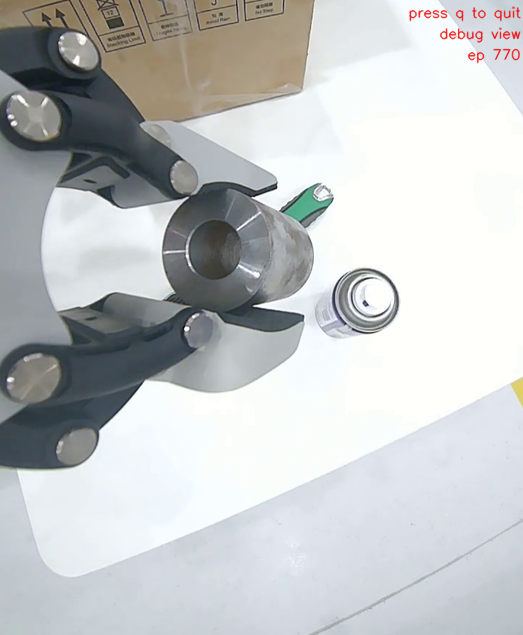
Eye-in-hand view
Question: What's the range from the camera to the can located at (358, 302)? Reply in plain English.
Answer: From the lens, the can located at (358, 302) is about 223 millimetres away.

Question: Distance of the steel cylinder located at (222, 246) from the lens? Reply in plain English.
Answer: The distance between the lens and the steel cylinder located at (222, 246) is 103 millimetres.

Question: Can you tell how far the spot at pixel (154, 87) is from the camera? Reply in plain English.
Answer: Along the camera's viewing axis, the spot at pixel (154, 87) is 296 millimetres out.

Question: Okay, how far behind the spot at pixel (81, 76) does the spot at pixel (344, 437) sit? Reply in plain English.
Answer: Measured from the camera, the spot at pixel (344, 437) sits behind the spot at pixel (81, 76) by 245 millimetres.

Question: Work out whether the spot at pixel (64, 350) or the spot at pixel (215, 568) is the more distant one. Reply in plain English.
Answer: Between the spot at pixel (64, 350) and the spot at pixel (215, 568), the object deeper in the scene is the spot at pixel (215, 568).

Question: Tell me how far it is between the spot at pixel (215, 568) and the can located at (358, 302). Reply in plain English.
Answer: The 3D distance between the spot at pixel (215, 568) and the can located at (358, 302) comes to 849 millimetres.

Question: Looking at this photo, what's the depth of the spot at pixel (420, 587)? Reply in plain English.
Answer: The spot at pixel (420, 587) lies at roughly 824 millimetres from the camera.

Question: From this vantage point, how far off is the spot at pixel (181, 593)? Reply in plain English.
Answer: By my estimate, the spot at pixel (181, 593) is 838 millimetres from the camera.

